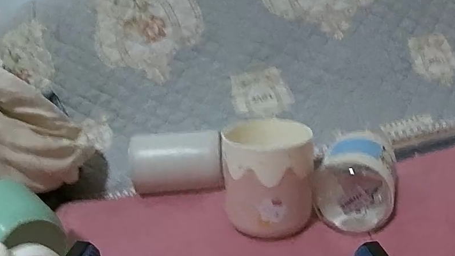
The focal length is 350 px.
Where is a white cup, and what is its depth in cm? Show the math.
Position in the image: (173, 161)
Edges: (173, 132), (177, 192)
Apparent span = sqrt((177 - 173)**2 + (192 - 132)**2) = 60 px
Actual span ~ 7.4 cm
Distance from the camera = focal length * actual span / apparent span = 350 * 7.4 / 60 = 43.2 cm
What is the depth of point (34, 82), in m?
0.596
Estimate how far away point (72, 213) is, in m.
0.418
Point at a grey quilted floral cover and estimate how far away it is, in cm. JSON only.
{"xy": [315, 36], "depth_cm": 51.7}
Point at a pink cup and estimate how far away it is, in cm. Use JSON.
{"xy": [266, 185], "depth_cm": 29.1}
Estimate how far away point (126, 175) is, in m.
0.515
